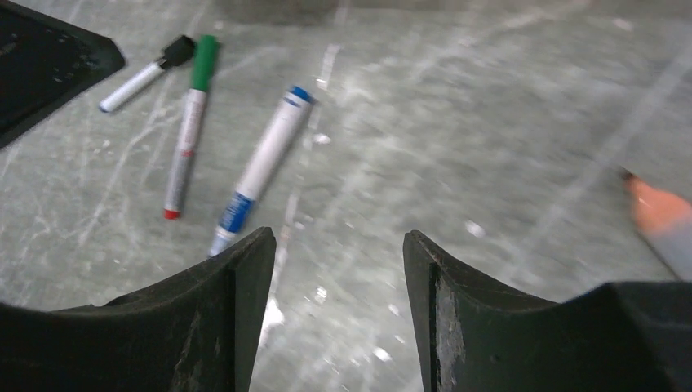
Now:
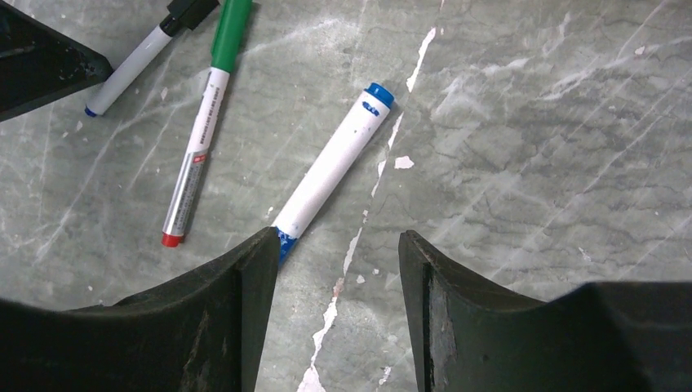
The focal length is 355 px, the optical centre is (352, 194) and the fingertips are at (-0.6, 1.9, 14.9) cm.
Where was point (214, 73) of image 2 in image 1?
[193, 93]
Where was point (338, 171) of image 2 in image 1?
[276, 150]
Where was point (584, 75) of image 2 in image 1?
[432, 63]
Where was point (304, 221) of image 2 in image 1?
[258, 189]
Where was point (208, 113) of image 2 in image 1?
[191, 120]
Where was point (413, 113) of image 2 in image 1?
[326, 103]
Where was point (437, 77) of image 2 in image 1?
[339, 76]
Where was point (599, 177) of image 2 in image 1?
[448, 130]
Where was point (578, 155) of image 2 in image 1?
[432, 117]
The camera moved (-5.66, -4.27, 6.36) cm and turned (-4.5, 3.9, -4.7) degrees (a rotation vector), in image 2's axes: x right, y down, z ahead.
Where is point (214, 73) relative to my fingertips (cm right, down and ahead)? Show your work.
In image 1: (193, 93)
Lens distortion: small
With the camera's turn undone = (193, 93) rotated by (4.5, -3.9, 4.7) degrees = (169, 43)
Disparity in x = 169 − 214 = -45 px
Pixels from centre = 169 − 352 = -183 px
Depth = (focal length × move right − pixels from centre × move ahead) / disparity = (355 × (-5.66) − (-183) × 6.36) / (-45) = (-2009.3 − (-1163.88)) / (-45) = -845.42 / (-45) = 18.8 cm
Right of the camera = (x − centre x) × depth / focal length = (214 − 352) × 18.8 / 355 = -7.3 cm
Down from the camera = (y − centre y) × depth / focal length = (73 − 194) × 18.8 / 355 = -6.4 cm
From the fingertips = (right, down, depth) − fingertips = (-7.3, -6.4, 18.8) − (-0.6, 1.9, 14.9) = (-6.7, -8.3, 3.9) cm
If I closed now, would that point be between the fingertips? no
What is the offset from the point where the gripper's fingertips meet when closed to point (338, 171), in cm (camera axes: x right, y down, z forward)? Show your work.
In image 1: (276, 150)
Lens distortion: small
With the camera's turn undone = (276, 150) rotated by (4.5, -3.9, 4.7) degrees = (254, 113)
Disparity in x = 254 − 338 = -84 px
Pixels from centre = 254 − 352 = -98 px
Depth = (focal length × move right − pixels from centre × move ahead) / disparity = (355 × (-5.66) − (-98) × 6.36) / (-84) = (-2009.3 − (-623.28)) / (-84) = -1386.02 / (-84) = 16.5 cm
Right of the camera = (x − centre x) × depth / focal length = (338 − 352) × 16.5 / 355 = -0.7 cm
Down from the camera = (y − centre y) × depth / focal length = (171 − 194) × 16.5 / 355 = -1.1 cm
From the fingertips = (right, down, depth) − fingertips = (-0.7, -1.1, 16.5) − (-0.6, 1.9, 14.9) = (-0.1, -3.0, 1.6) cm
If I closed now, would that point be between the fingertips? no
